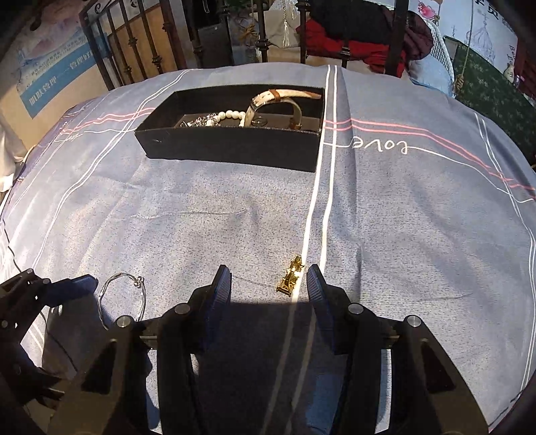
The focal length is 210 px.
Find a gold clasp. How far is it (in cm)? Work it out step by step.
Position in the image: (290, 276)
Endpoints: (282, 293), (301, 256)
Apparent size = sqrt((301 - 282)^2 + (293 - 256)^2) = 42 px
Actual size ≈ 2.7 cm
Depth = focal length * actual size / apparent size = 210 * 2.7 / 42 = 13.5 cm
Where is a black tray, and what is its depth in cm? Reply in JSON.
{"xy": [231, 147], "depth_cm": 17.4}
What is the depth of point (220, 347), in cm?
10.2
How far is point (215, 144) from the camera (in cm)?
17.4
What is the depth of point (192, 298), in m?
0.083
